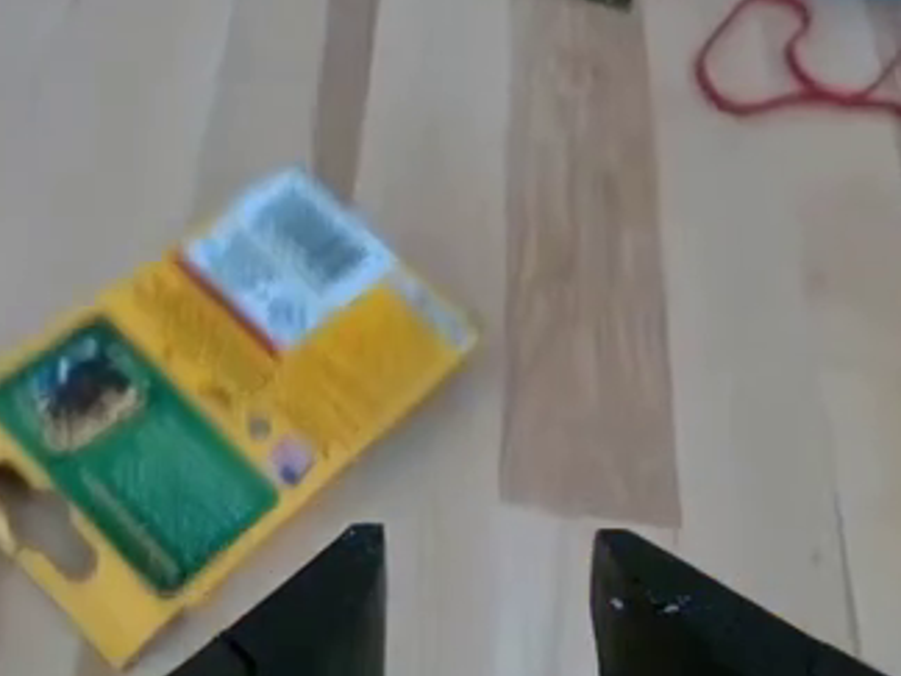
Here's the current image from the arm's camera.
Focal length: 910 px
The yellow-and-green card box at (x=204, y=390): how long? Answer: 11.3 centimeters.
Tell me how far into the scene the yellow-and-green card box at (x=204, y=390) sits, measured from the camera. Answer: 20.3 centimeters.
